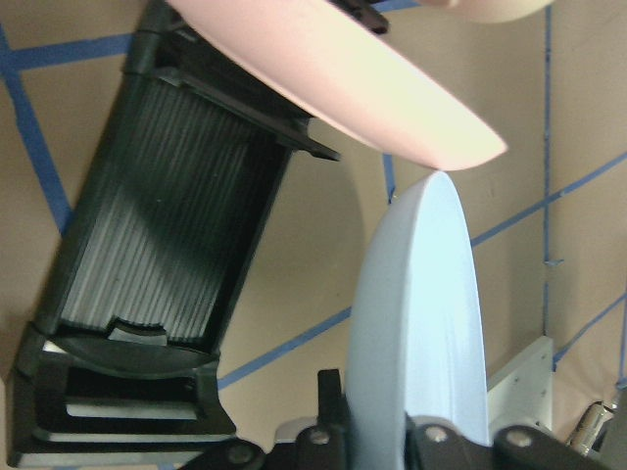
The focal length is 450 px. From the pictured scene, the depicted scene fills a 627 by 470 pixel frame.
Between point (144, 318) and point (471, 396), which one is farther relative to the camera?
point (144, 318)

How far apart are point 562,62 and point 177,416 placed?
1.713ft

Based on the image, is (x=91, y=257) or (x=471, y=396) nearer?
(x=471, y=396)

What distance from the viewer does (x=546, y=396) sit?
0.633m

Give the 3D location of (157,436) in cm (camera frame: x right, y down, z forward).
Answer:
(-8.0, 10.1, 22.9)

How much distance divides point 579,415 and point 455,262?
717 mm

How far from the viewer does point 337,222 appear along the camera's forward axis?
367 millimetres

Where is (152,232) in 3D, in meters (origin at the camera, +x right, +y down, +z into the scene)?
(-0.093, -0.002, 0.259)

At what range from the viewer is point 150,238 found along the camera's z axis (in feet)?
0.850

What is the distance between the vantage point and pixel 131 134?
0.242m

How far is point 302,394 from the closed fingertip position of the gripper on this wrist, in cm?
23.8

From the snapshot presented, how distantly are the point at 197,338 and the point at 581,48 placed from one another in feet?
1.723

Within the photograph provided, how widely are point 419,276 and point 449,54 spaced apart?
294 mm

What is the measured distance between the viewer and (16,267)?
0.241 meters

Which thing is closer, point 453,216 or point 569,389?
point 453,216

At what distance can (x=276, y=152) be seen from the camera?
29.1 cm

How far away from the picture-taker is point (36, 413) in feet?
0.683

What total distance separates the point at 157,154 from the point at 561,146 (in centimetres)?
48.0

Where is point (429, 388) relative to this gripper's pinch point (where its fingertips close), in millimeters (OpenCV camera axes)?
(35, 6, 31)

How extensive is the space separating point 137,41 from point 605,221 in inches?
25.81

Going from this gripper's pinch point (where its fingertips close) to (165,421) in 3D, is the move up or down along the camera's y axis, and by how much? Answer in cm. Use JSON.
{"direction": "down", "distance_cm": 4.0}

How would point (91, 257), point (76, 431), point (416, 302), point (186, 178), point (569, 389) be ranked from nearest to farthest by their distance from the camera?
point (416, 302) < point (76, 431) < point (91, 257) < point (186, 178) < point (569, 389)

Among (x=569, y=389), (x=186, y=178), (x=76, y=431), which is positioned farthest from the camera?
(x=569, y=389)

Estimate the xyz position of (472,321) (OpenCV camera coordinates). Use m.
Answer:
(0.073, 0.040, 0.212)

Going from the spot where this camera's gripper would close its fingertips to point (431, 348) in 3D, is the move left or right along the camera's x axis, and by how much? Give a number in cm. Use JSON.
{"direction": "right", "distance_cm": 3.6}

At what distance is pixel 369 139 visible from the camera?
17.2 centimetres

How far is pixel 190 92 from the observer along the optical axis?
25.0 cm
